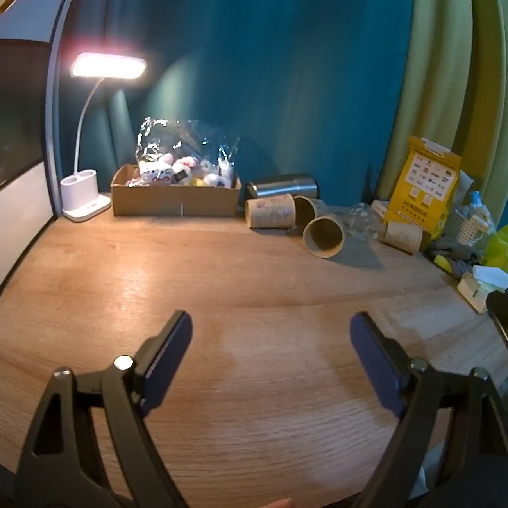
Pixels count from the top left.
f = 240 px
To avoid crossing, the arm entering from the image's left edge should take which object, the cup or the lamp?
The lamp.
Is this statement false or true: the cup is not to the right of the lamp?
False.
